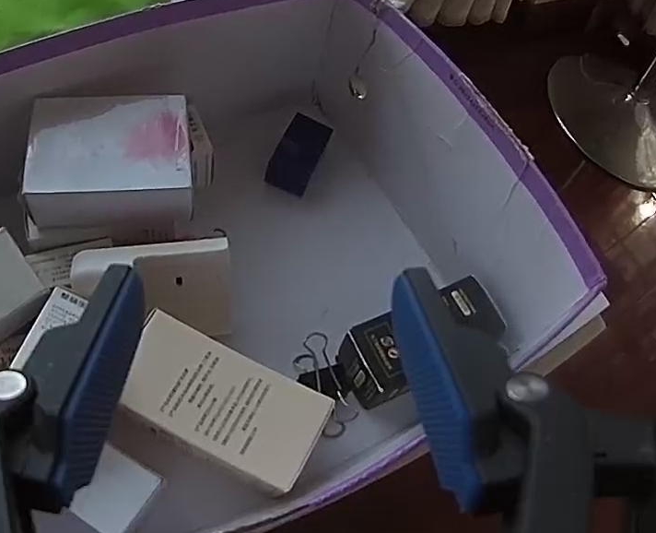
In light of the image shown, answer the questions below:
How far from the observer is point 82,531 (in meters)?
0.242

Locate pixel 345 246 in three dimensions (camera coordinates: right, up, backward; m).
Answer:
(0.011, 0.012, -0.361)

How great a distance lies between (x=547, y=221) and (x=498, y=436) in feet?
0.689

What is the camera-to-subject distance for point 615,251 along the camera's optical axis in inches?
44.25

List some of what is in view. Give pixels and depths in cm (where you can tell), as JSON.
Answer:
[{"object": "pink blot", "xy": [158, 137], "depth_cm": 28.1}, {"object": "metal stand", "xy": [621, 127], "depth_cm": 120.7}, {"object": "small black carton", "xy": [381, 358]}, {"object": "beige carton", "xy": [225, 399], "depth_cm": 25.4}, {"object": "purple cardboard box", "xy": [492, 127], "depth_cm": 28.0}]

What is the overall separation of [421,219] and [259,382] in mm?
160

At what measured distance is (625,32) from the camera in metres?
1.400

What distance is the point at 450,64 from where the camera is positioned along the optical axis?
0.289 meters

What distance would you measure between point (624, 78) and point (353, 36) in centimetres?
124.0

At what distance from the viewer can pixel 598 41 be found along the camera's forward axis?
4.579 feet

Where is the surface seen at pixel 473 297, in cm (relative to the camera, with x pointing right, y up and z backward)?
(8.1, -2.0, -31.4)

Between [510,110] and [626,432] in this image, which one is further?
[510,110]

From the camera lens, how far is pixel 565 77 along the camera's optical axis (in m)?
1.244

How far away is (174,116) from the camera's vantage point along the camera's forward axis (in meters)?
0.290

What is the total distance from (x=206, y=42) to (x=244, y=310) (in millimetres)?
159

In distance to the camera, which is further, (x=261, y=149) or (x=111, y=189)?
(x=261, y=149)

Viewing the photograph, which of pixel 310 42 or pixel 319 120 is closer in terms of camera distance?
pixel 310 42

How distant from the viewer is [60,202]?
26.0 centimetres
